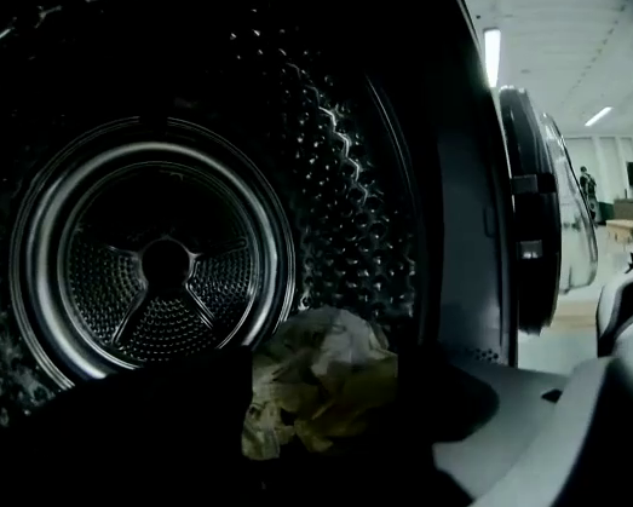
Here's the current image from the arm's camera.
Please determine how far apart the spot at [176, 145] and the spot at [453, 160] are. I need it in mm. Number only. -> 471
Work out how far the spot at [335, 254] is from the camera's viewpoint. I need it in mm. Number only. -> 381
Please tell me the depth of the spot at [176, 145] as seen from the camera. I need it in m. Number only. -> 0.297
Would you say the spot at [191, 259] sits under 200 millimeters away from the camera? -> No.
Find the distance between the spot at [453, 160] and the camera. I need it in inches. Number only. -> 5.7
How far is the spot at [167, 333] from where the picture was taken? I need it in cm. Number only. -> 28.2
